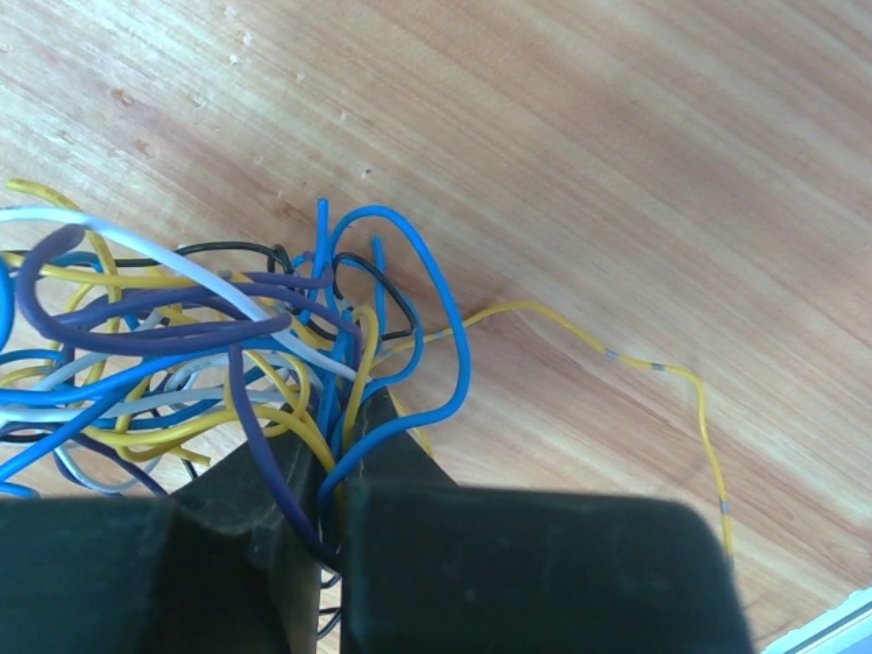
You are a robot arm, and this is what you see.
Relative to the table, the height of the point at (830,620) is 0.0 centimetres.
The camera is 13.2 centimetres above the table.
